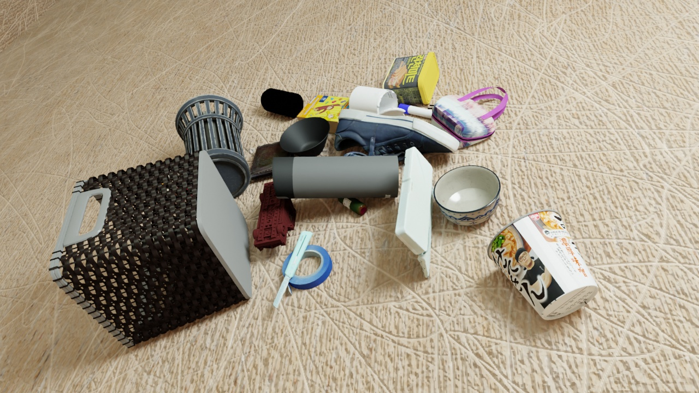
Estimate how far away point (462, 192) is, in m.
0.868
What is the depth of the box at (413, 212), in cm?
86.1
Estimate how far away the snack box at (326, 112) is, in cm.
123.7
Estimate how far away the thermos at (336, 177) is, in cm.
98.2
